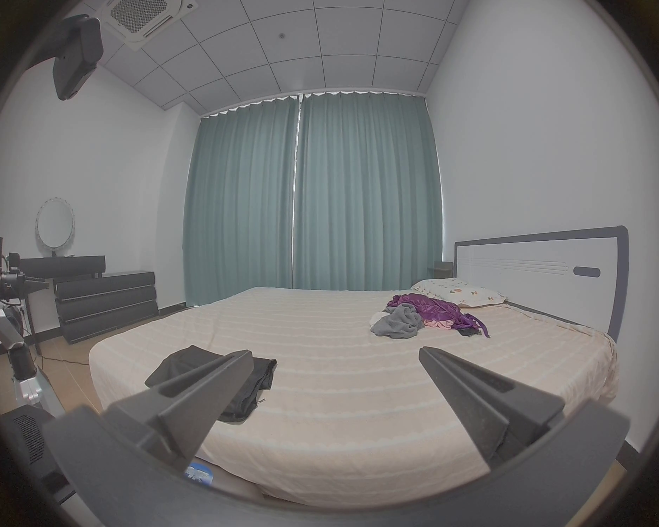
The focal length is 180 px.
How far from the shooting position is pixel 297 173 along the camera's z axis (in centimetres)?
192.3

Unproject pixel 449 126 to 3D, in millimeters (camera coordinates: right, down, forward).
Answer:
(1257, -1443, 1415)

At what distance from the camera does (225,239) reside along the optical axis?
2.06 m

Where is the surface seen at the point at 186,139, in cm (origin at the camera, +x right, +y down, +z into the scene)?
(-205.2, -177.0, 186.4)

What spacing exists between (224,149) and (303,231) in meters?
1.66

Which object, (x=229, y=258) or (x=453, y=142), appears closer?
(x=453, y=142)

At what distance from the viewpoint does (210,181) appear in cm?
205.0

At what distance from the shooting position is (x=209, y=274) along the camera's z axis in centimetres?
211.1

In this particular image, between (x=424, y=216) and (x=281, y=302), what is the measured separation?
1716mm

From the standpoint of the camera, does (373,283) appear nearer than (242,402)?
No

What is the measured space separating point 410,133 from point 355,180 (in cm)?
96.7

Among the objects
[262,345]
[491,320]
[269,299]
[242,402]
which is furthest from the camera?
[269,299]

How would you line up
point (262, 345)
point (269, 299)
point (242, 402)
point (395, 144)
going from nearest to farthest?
1. point (242, 402)
2. point (262, 345)
3. point (269, 299)
4. point (395, 144)

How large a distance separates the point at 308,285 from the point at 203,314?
47.95 inches

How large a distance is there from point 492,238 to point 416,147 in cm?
140.6

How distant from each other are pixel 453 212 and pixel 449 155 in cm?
62.9

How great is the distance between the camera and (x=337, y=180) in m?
1.89

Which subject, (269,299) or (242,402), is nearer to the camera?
(242,402)

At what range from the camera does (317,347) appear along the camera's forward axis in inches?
23.91

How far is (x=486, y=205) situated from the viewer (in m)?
1.10

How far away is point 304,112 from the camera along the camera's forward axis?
6.185 feet

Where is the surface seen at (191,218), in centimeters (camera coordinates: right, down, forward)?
(-189.3, -61.6, 209.4)

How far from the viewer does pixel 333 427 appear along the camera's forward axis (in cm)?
27.7
